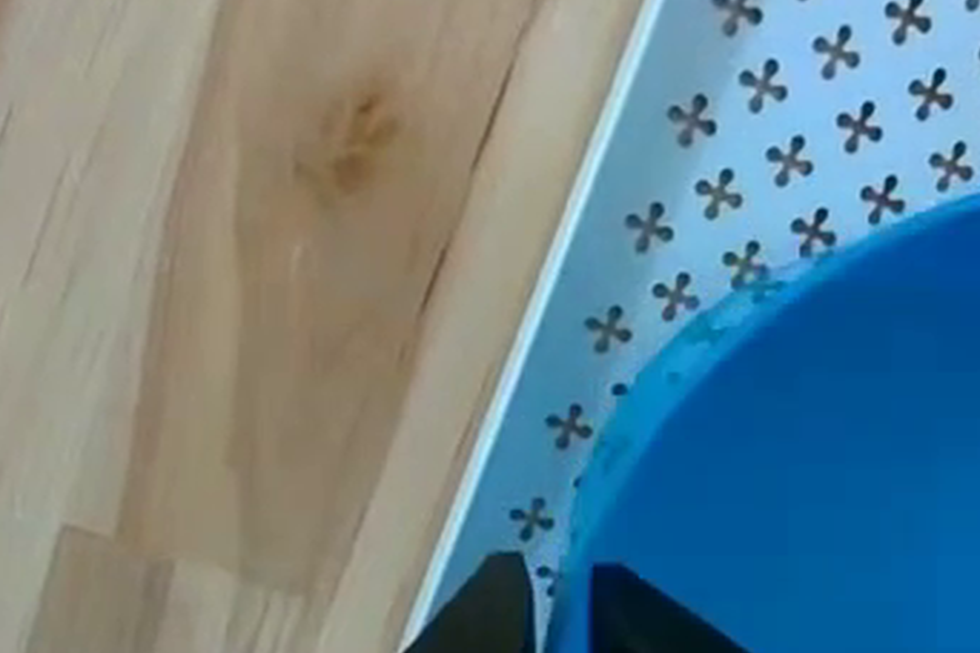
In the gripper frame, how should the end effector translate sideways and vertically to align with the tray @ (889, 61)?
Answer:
4.8 cm to the right and 6.1 cm up
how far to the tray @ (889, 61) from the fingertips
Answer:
9.2 cm
